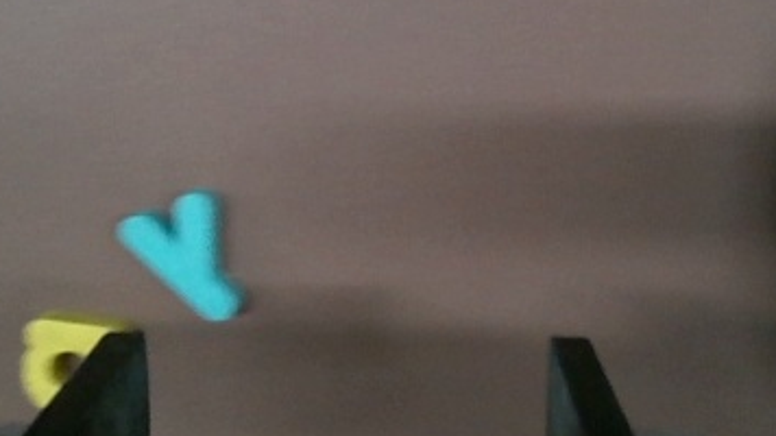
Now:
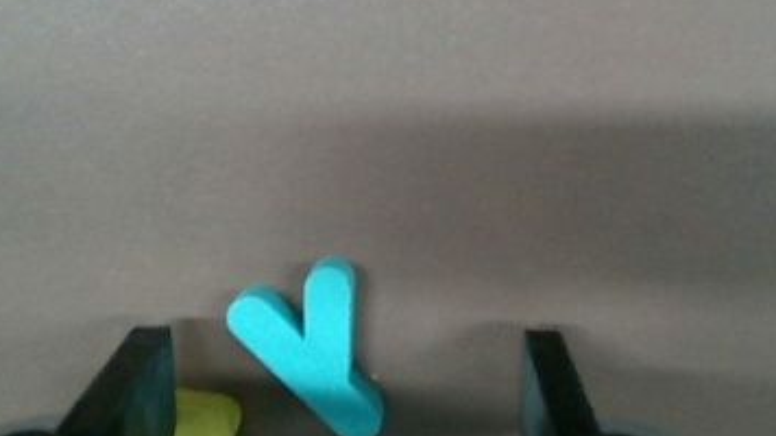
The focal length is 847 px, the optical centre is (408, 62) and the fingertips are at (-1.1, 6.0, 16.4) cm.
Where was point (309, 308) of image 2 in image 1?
[179, 221]
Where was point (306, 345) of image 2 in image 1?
[176, 249]
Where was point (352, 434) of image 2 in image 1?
[210, 314]
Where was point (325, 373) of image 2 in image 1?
[191, 269]
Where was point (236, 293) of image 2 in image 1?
[123, 215]
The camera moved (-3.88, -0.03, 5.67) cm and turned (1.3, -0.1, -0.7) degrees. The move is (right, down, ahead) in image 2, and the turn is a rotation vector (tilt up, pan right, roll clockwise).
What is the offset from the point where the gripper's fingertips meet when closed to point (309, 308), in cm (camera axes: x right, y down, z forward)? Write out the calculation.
Match in image 1: (179, 221)
Lens distortion: small
Without the rotation = (179, 221) rotated by (-1.3, 0.1, 0.7) degrees = (178, 238)
Disparity in x = 178 - 309 = -131 px
Pixels from centre = 178 - 408 = -230 px
Depth = (focal length * move right - pixels from centre * move ahead) / disparity = (847 * (-3.88) - (-230) * 5.67) / (-131) = (-3286.36 - (-1304.1)) / (-131) = -1982.26 / (-131) = 15.1 cm
Right of the camera = (x - centre x) * depth / focal length = (309 - 408) * 15.1 / 847 = -1.8 cm
Down from the camera = (y - centre y) * depth / focal length = (308 - 62) * 15.1 / 847 = 4.4 cm
From the fingertips = (right, down, depth) - fingertips = (-1.8, 4.4, 15.1) - (-1.1, 6.0, 16.4) = (-0.7, -1.6, -1.3) cm
Between the fingers? maybe
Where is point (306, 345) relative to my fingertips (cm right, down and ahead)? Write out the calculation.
Match in image 1: (176, 249)
Lens distortion: small
Without the rotation = (176, 249) rotated by (-1.3, 0.1, 0.7) degrees = (174, 266)
Disparity in x = 174 - 306 = -132 px
Pixels from centre = 174 - 408 = -234 px
Depth = (focal length * move right - pixels from centre * move ahead) / disparity = (847 * (-3.88) - (-234) * 5.67) / (-132) = (-3286.36 - (-1326.78)) / (-132) = -1959.58 / (-132) = 14.8 cm
Right of the camera = (x - centre x) * depth / focal length = (306 - 408) * 14.8 / 847 = -1.8 cm
Down from the camera = (y - centre y) * depth / focal length = (345 - 62) * 14.8 / 847 = 4.9 cm
From the fingertips = (right, down, depth) - fingertips = (-1.8, 4.9, 14.8) - (-1.1, 6.0, 16.4) = (-0.7, -1.1, -1.6) cm
Between the fingers? maybe
